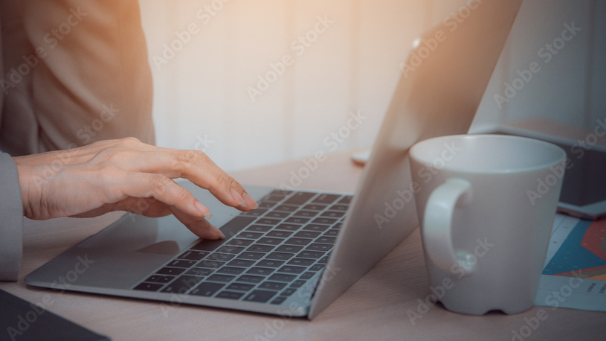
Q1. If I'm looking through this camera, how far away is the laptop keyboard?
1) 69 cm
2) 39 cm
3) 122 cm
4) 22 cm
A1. 1

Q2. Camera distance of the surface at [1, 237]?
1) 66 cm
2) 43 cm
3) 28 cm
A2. 1

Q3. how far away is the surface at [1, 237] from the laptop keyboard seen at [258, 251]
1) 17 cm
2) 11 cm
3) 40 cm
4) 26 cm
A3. 1

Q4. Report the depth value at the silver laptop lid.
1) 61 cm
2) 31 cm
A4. 1

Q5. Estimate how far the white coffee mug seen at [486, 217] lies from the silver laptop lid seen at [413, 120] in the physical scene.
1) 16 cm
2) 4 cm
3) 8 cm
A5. 3

